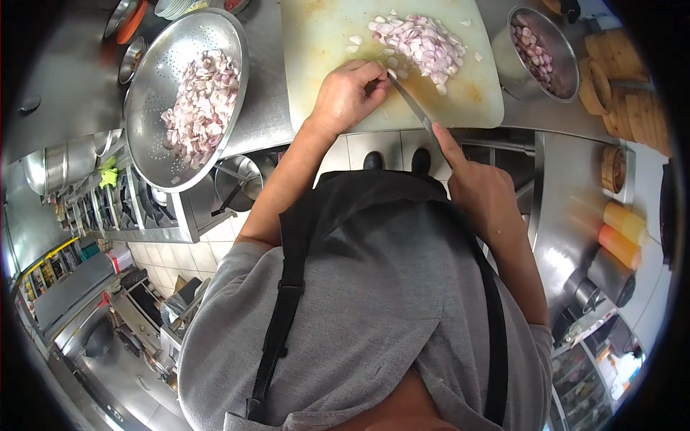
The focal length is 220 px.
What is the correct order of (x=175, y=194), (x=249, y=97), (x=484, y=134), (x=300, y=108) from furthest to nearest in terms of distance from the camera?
(x=484, y=134) > (x=175, y=194) > (x=249, y=97) > (x=300, y=108)

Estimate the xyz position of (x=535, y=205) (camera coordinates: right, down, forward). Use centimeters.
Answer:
(47.9, -2.1, 38.5)

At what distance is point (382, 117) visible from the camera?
1.108ft

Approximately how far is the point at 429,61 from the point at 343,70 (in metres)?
0.149

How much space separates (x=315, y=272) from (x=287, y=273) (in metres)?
0.025

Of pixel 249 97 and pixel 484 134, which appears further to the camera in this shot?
pixel 484 134

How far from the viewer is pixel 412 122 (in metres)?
0.332

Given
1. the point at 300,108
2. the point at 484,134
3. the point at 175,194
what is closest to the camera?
the point at 300,108

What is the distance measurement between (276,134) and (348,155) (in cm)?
88.8

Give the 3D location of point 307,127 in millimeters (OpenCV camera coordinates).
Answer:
(-49, -131, 312)

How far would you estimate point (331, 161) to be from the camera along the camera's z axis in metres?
1.203

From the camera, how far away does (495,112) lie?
0.984 ft

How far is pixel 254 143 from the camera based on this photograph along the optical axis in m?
0.414

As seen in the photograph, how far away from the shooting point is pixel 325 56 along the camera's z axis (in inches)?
12.33

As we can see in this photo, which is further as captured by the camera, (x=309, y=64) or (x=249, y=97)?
(x=249, y=97)

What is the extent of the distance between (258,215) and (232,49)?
340mm

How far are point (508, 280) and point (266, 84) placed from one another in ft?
1.706

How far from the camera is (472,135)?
972 millimetres

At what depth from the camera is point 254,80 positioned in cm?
37.8

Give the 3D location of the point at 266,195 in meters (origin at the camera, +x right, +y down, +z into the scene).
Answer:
(-0.112, -0.029, 0.320)

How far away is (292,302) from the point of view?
0.549ft

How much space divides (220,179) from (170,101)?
19.05 inches
